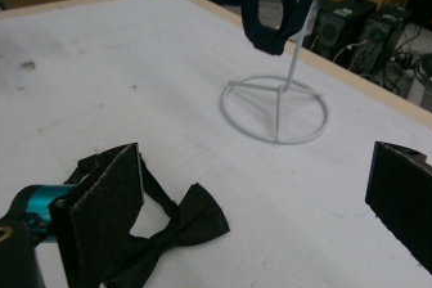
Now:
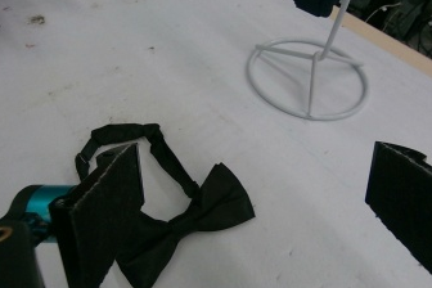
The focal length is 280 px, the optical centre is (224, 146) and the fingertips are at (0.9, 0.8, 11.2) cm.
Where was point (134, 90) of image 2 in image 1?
[118, 124]
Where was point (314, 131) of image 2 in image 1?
[282, 154]
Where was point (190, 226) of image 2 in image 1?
[170, 241]
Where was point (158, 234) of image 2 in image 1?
[140, 250]
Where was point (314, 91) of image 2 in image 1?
[280, 119]
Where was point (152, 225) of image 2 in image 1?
[134, 242]
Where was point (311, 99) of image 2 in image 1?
[278, 126]
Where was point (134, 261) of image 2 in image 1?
[117, 277]
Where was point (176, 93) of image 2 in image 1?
[157, 125]
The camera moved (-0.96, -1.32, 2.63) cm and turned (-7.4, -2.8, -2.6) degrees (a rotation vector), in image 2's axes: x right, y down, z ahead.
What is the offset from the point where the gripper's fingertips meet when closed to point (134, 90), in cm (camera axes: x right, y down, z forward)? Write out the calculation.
Match in image 1: (118, 124)
Lens distortion: small
With the camera's turn undone = (118, 124) rotated by (7.4, 2.8, 2.6) degrees = (133, 83)
Disparity in y = 83 − 90 = -7 px, too small to triangulate
Depth ≈ 28.5 cm
Right of the camera = (x − centre x) × depth / focal length = (134 − 224) × 28.5 / 280 = -9.2 cm
Down from the camera = (y − centre y) × depth / focal length = (90 − 146) × 28.5 / 280 = -5.7 cm
Offset = (right, down, depth) − fingertips = (-9.2, -5.7, 28.5) − (0.9, 0.8, 11.2) = (-10.1, -6.5, 17.3) cm
Would the fingertips close on that exact spot? no
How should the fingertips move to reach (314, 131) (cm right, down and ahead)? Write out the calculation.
Match in image 1: (282, 154)
Lens distortion: small
With the camera's turn undone = (282, 154) rotated by (7.4, 2.8, 2.6) degrees = (297, 121)
Disparity in x = 297 − 314 = -17 px
Pixels from centre = 297 − 224 = 73 px
Depth = (focal length × move right − pixels from centre × move ahead) / disparity = (280 × (-0.96) − 73 × 2.63) / (-17) = (-268.8 − 191.99) / (-17) = -460.79 / (-17) = 27.1 cm
Right of the camera = (x − centre x) × depth / focal length = (314 − 224) × 27.1 / 280 = 8.7 cm
Down from the camera = (y − centre y) × depth / focal length = (131 − 146) × 27.1 / 280 = -1.5 cm
Offset = (right, down, depth) − fingertips = (8.7, -1.5, 27.1) − (0.9, 0.8, 11.2) = (7.8, -2.3, 15.9) cm
Would the fingertips close on that exact spot? no
